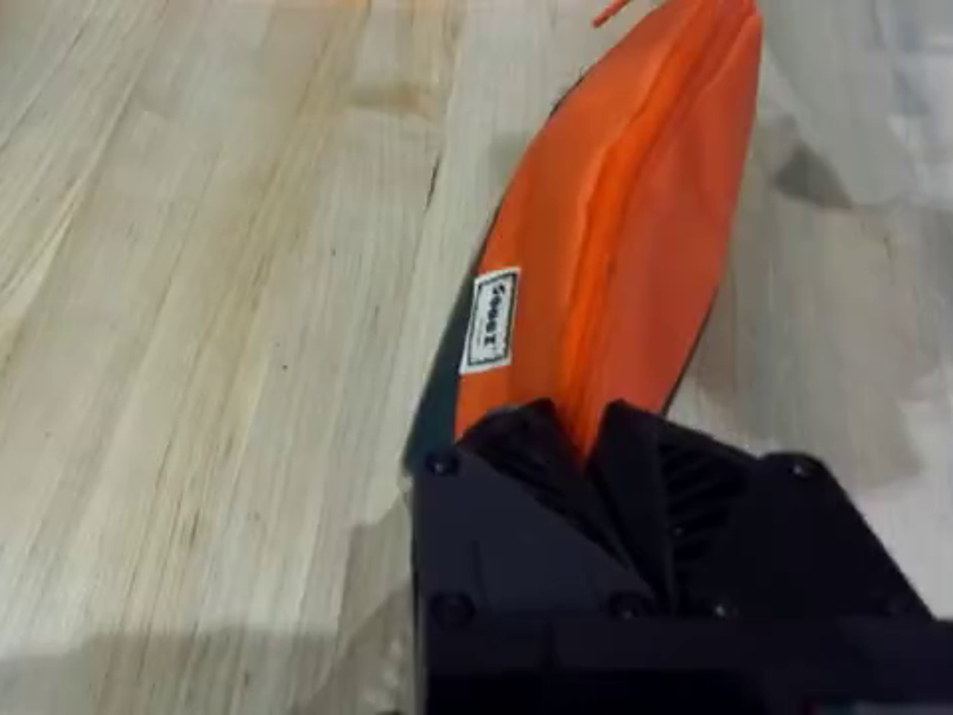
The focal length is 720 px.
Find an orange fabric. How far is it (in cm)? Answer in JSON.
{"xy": [620, 199], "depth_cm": 20.6}
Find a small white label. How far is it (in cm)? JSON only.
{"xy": [489, 340], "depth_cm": 23.5}
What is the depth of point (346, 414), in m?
0.27
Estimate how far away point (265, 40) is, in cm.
34.0
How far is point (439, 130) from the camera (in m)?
0.33
